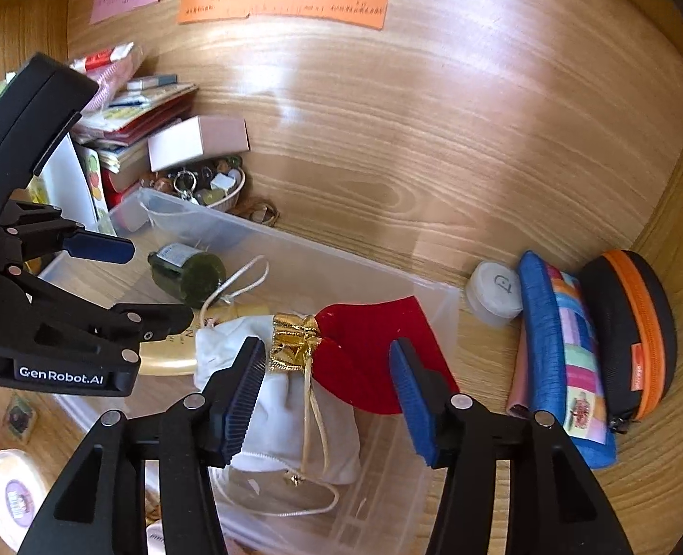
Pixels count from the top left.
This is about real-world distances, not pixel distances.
distance from point 365,196 to point 233,387 ... 23 cm
point 171,133 z-depth ... 20 cm
viewer distance to point 205,215 ... 19 cm
